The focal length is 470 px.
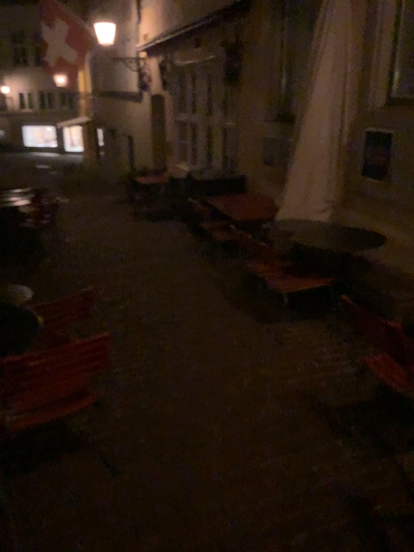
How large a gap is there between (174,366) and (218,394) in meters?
0.48

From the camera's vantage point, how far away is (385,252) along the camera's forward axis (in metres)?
3.87

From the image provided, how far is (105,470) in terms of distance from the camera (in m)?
2.21

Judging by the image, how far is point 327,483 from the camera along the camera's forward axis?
2061mm

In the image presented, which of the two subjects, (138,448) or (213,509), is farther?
(138,448)

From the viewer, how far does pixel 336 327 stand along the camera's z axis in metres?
3.67

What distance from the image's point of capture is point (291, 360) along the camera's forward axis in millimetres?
3232

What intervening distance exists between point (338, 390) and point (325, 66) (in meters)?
2.91

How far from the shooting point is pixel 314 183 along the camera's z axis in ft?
14.4

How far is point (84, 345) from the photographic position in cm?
191

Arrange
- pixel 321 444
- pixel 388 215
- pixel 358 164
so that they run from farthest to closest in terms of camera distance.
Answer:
1. pixel 358 164
2. pixel 388 215
3. pixel 321 444

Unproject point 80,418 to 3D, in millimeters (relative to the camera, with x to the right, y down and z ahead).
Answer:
(-697, 819, 2566)

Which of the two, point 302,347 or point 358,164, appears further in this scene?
point 358,164

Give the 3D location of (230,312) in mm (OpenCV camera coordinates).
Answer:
(221, 383, 4168)

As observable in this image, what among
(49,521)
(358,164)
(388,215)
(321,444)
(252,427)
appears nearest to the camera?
(49,521)

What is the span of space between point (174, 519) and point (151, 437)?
582 mm

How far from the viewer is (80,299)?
2455mm

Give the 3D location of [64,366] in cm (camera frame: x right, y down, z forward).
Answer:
(-58, 40, 190)

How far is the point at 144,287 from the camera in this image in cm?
493

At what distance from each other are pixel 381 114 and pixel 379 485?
115 inches

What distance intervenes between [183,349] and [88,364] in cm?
159

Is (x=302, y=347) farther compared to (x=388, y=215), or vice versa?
(x=388, y=215)

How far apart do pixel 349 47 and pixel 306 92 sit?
0.51 meters
